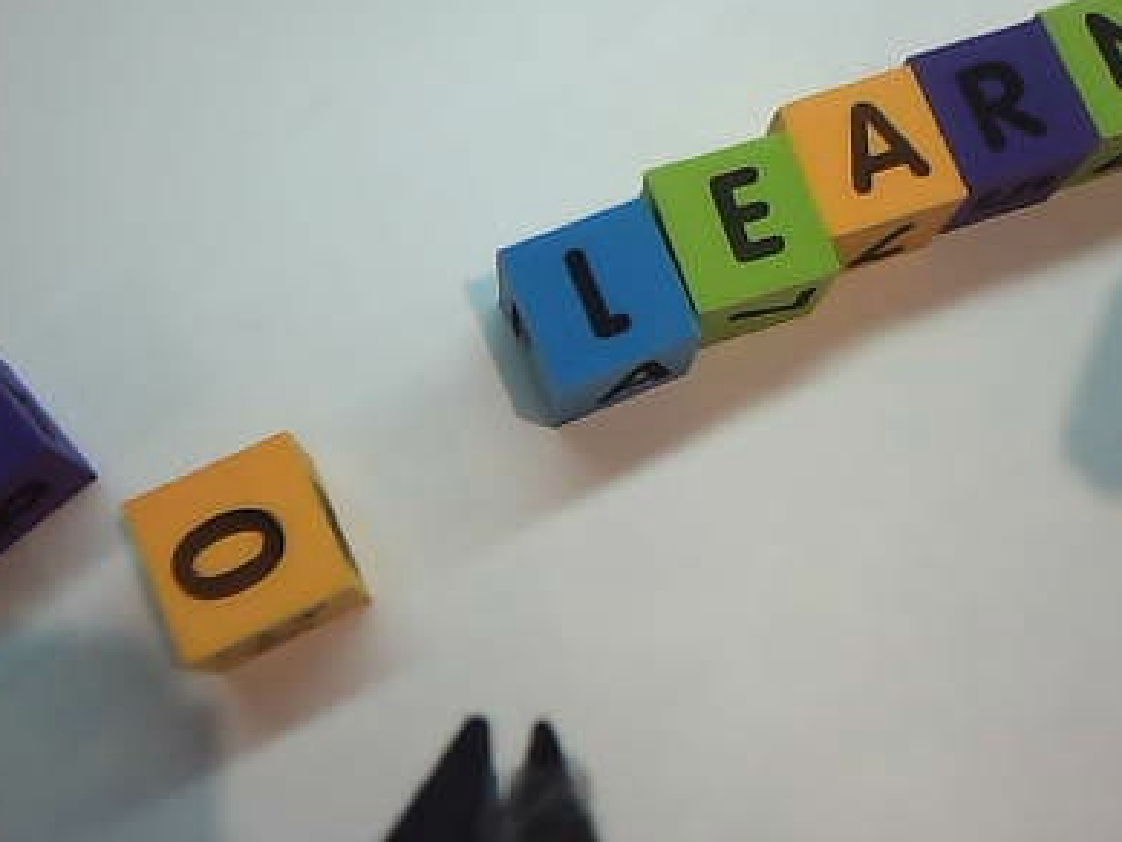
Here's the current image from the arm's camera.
The breadth of the green block @ (x=739, y=217) is about 0.048 meters.
In reality, the blue block @ (x=592, y=295) is 0.053 meters wide.
The segment joining the blue block @ (x=592, y=295) and the yellow-orange cube @ (x=240, y=540) has a length of 0.124 meters.
